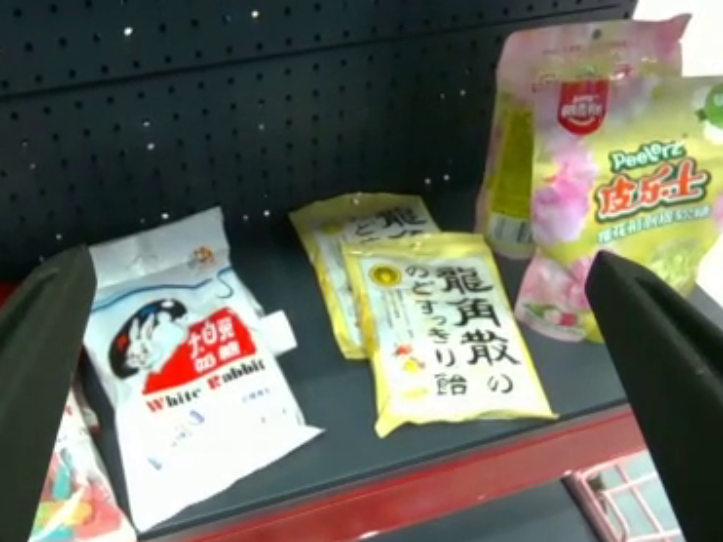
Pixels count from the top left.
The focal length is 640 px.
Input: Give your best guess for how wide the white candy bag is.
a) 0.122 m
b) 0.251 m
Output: a) 0.122 m
